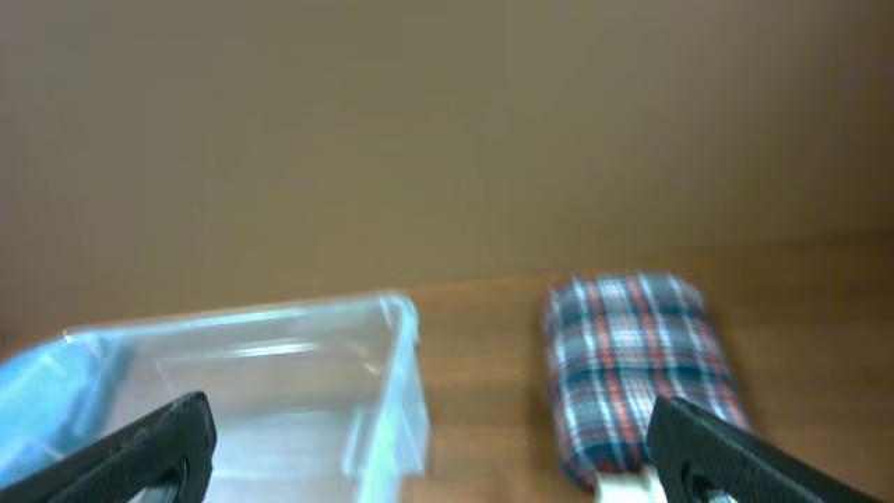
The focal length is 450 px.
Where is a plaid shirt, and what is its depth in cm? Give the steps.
Position in the image: (634, 351)
Opposite edges: (549, 395), (713, 336)
Apparent size = √((713 - 549)² + (395 - 336)²) = 174 px
Real size ≈ 16.0 cm
Depth = focal length · real size / apparent size = 450 · 16.0 / 174 = 41.4 cm
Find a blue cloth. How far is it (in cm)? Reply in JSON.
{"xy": [45, 410], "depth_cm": 51.8}
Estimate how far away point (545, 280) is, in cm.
58.5
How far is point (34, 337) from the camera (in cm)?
75.2
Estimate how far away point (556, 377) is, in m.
0.396
